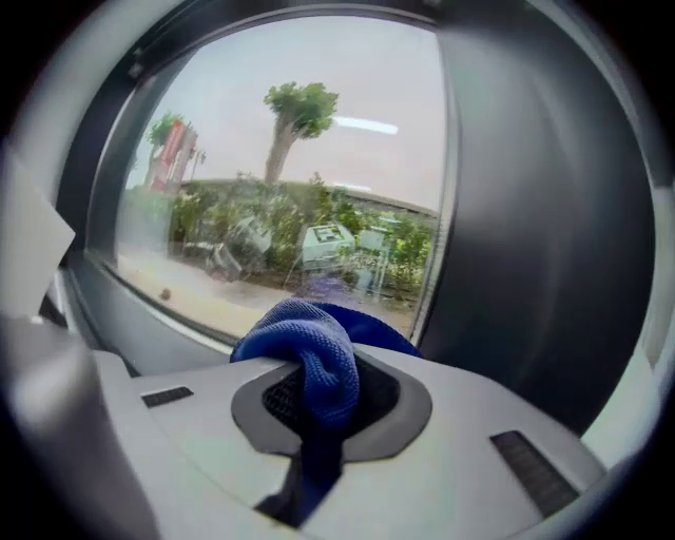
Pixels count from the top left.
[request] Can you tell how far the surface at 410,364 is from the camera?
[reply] 71 mm.
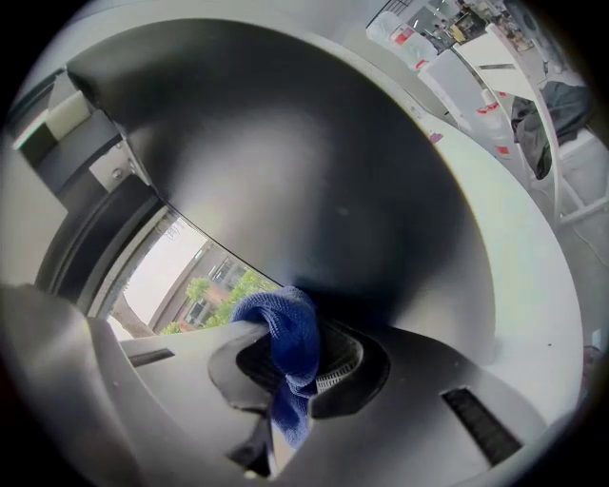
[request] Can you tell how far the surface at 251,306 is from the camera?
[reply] 83 mm.
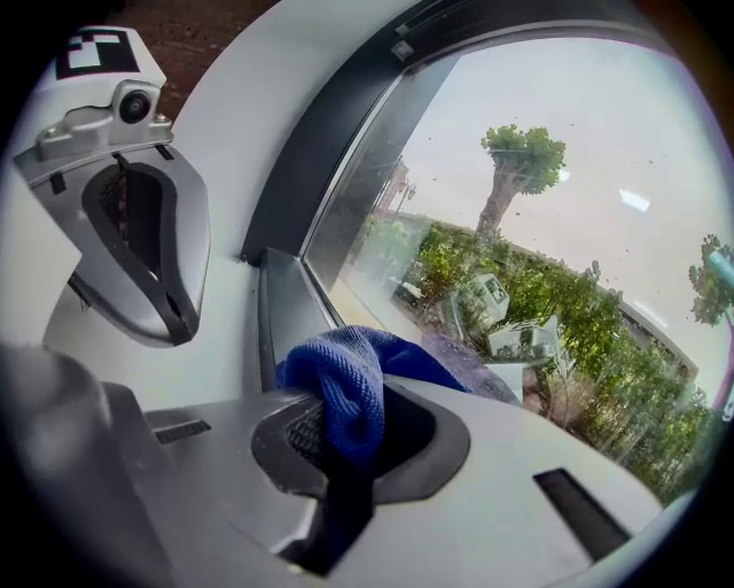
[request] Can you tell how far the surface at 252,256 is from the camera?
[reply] 338 mm.
